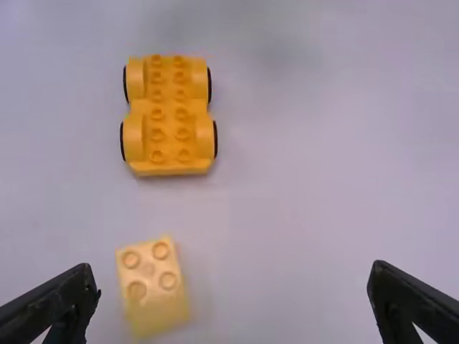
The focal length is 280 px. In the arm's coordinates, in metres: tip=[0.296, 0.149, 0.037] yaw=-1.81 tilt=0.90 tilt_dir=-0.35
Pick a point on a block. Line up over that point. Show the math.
Block: at (153, 293)
Going straight down, the gripper lands at: (213, 291)
Gap right in the image: about -0.032 m
Gap up in the image: about -0.003 m
Image right, in the arm's axes = (cos(yaw), sin(yaw)) = (cos(-1.81), sin(-1.81)) = (-0.237, -0.972)
Image up, in the arm's axes = (-sin(yaw), cos(yaw)) = (0.972, -0.237)
Move = gap right * image right + gap up * image up = -0.032 * (-0.237, -0.972) + (-0.003) * (0.972, -0.237) = (0.005, 0.032) m
Goal = tip + move = (0.296, 0.149) + (0.005, 0.032) = (0.301, 0.181) m
Length of the move = sqrt(0.005^2 + 0.032^2) = 0.032 m
Lined up before moving (within 0.02 m)? 0.032 >= 0.02, so no
